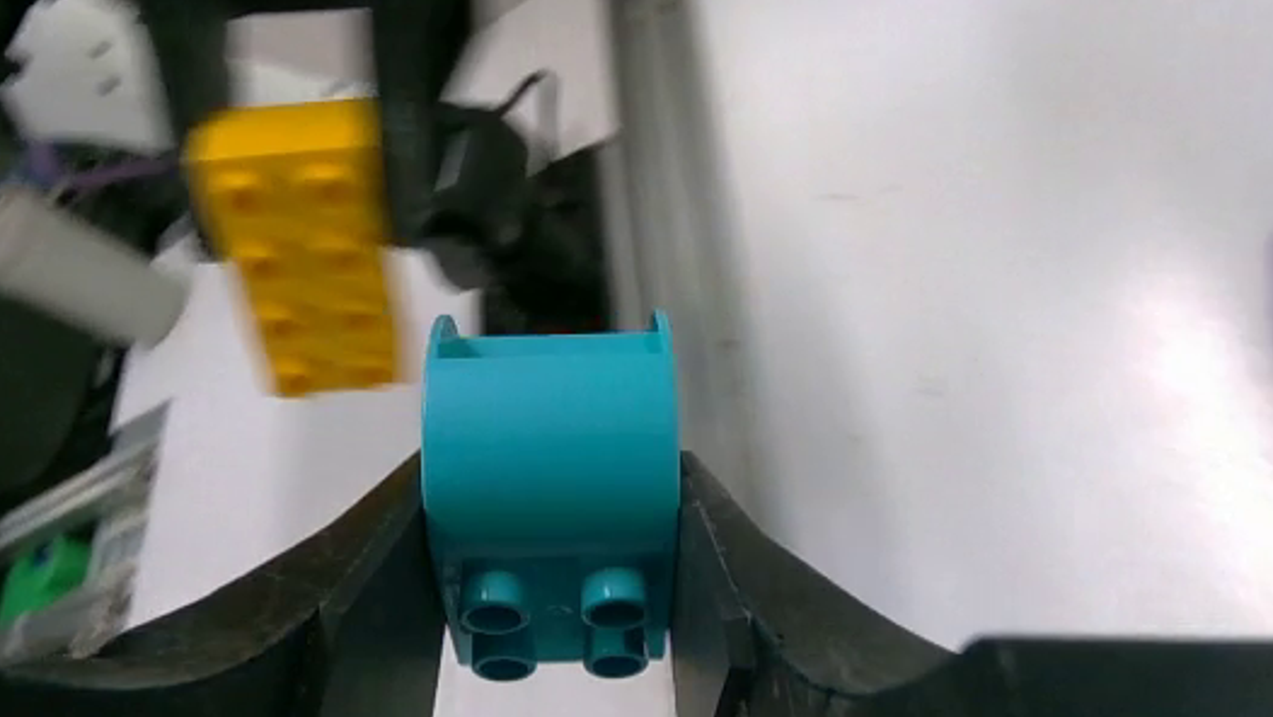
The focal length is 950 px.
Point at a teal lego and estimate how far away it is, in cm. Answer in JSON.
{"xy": [545, 432], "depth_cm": 12.0}
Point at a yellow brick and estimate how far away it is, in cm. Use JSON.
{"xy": [281, 178], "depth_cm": 17.9}
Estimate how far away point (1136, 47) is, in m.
0.44
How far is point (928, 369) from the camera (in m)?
0.44
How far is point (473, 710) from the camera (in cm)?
51.7
